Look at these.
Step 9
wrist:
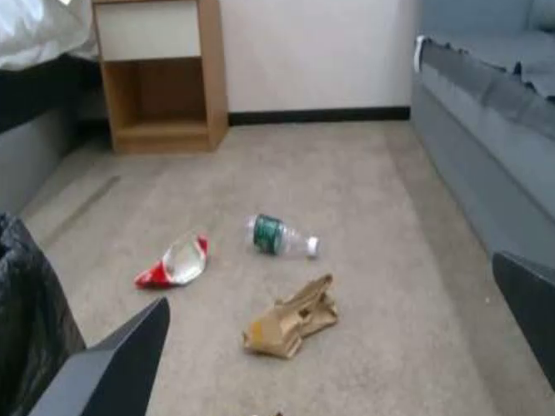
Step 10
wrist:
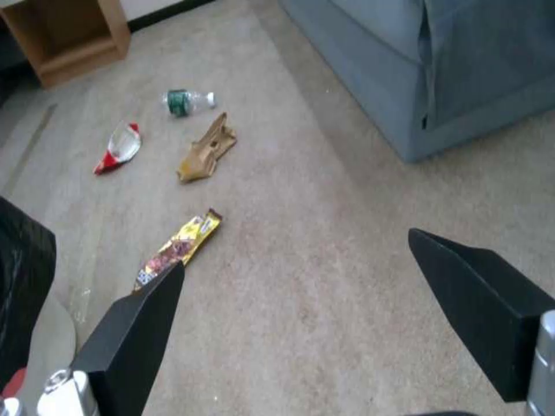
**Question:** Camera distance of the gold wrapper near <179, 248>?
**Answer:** Estimated at 58.1 cm.

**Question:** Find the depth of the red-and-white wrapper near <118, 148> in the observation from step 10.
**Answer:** Maybe 82.2 cm.

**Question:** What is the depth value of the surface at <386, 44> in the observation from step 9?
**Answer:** It's 169.8 cm away.

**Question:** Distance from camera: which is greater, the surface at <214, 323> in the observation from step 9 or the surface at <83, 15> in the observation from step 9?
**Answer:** My answer is the surface at <83, 15> in the observation from step 9.

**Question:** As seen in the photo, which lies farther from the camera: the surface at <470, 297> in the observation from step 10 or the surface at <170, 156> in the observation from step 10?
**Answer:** Looks like the surface at <170, 156> in the observation from step 10.

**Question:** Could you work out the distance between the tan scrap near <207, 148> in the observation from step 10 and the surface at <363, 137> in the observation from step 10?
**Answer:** Best guess: 38.9 cm.

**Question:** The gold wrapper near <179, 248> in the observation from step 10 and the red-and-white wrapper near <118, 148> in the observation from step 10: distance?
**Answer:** Best guess: 40.2 cm.

